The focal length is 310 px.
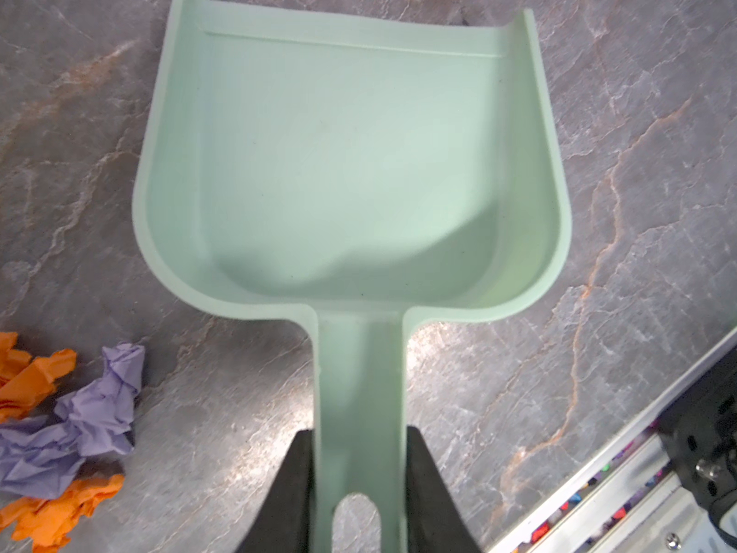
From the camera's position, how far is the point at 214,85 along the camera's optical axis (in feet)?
0.399

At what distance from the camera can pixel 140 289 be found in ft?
0.438

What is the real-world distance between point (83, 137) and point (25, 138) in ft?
0.070

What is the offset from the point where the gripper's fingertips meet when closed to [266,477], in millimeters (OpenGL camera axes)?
(-44, -42, -56)

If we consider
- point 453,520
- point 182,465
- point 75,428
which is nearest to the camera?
point 453,520

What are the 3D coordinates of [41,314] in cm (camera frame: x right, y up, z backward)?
(-14.0, -1.5, -12.4)

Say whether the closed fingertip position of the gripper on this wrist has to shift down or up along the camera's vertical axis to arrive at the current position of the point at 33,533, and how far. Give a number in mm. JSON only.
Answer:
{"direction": "down", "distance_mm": 45}

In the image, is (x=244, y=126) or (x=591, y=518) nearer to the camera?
(x=244, y=126)

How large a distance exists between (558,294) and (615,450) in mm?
104

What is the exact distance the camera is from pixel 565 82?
184mm

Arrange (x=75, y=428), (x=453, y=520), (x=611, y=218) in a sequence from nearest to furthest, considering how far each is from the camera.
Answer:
1. (x=453, y=520)
2. (x=75, y=428)
3. (x=611, y=218)

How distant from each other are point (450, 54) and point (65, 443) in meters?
0.216

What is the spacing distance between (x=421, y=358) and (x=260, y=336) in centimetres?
8.4

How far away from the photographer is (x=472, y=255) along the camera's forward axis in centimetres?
12.9

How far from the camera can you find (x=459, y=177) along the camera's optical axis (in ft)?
0.433

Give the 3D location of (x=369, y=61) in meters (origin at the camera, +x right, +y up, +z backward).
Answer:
(0.000, 0.086, -0.132)

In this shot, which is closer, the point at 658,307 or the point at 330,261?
the point at 330,261

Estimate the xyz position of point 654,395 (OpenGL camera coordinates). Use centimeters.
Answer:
(18.2, -7.1, -21.1)

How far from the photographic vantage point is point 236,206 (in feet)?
0.391

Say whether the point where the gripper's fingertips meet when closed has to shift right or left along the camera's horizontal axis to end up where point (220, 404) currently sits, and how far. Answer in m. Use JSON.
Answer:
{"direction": "left", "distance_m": 0.064}

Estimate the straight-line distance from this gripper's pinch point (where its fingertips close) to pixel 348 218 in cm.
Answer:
7.8

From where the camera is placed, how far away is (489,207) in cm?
13.2

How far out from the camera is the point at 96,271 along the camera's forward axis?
129 millimetres

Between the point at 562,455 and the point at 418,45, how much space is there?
224mm

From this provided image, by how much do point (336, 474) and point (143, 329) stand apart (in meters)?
0.110

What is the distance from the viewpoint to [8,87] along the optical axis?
11.8 centimetres

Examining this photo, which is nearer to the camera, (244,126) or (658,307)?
(244,126)
